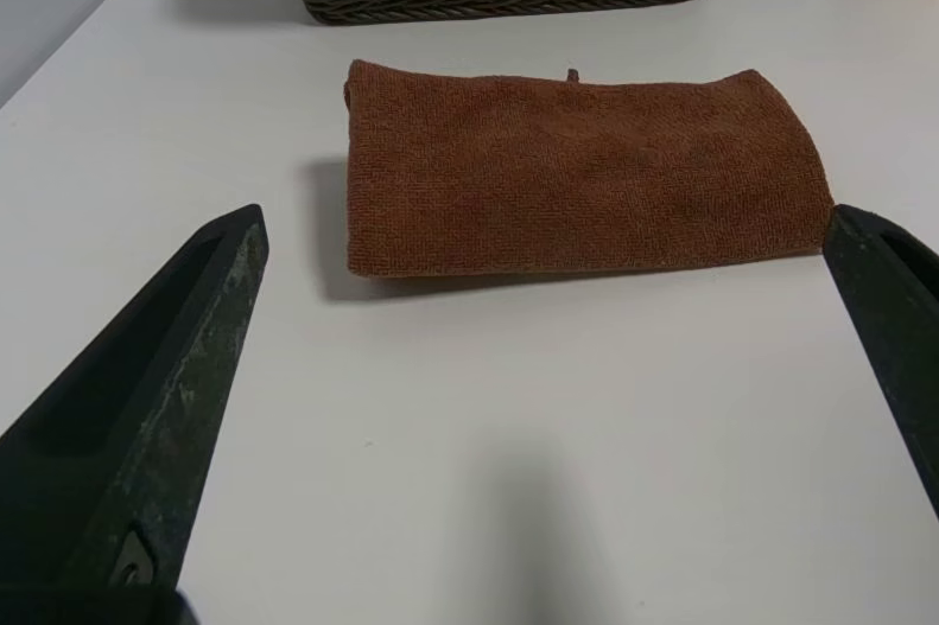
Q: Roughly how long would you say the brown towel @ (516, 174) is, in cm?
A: I make the brown towel @ (516, 174) about 16.2 centimetres.
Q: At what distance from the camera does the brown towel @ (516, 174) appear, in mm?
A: Depth: 256 millimetres.
